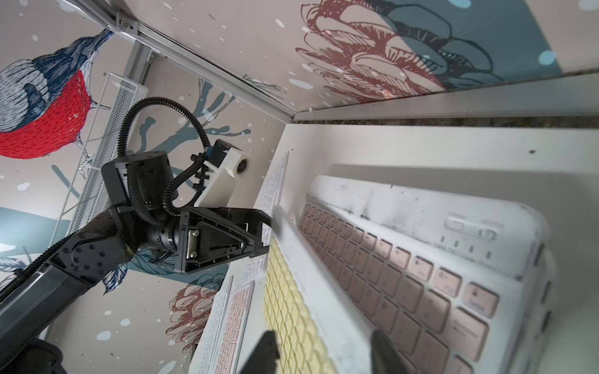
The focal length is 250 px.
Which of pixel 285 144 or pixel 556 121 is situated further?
pixel 285 144

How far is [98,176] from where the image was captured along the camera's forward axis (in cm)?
63.9

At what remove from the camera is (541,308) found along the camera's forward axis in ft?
0.287

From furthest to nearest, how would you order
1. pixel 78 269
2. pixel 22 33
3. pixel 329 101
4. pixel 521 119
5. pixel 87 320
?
1. pixel 87 320
2. pixel 22 33
3. pixel 329 101
4. pixel 78 269
5. pixel 521 119

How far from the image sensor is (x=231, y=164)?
1.048ft

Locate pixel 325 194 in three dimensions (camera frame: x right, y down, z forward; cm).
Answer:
(3.0, 0.8, 27.3)

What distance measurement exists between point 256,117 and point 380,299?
25.58 inches

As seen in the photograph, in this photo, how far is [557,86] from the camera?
5.33 inches

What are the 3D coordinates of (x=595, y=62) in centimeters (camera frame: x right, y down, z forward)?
(15.5, -6.1, 12.2)

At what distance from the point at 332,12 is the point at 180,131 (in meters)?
0.579

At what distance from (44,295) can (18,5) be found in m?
0.587

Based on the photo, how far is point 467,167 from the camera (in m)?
0.149

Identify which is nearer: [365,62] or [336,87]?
[365,62]

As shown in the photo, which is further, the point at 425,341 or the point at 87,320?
the point at 87,320

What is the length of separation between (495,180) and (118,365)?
1037 millimetres

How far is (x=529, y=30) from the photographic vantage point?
13.1 cm

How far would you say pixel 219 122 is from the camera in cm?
71.0

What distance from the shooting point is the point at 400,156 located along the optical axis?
210 mm

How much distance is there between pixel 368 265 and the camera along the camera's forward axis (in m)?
0.171

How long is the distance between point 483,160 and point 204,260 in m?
0.257

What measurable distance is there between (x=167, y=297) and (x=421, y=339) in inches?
32.52

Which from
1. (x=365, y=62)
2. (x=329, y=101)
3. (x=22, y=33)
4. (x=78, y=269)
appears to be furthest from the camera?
(x=22, y=33)

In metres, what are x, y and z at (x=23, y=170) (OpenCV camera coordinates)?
(-0.619, -0.032, 0.639)
